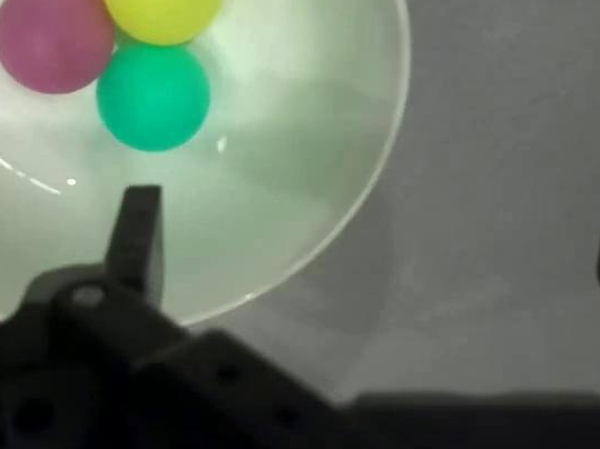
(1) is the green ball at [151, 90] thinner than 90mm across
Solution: yes
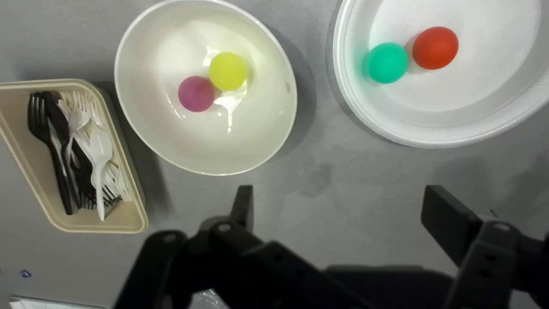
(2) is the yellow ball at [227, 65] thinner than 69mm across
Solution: yes
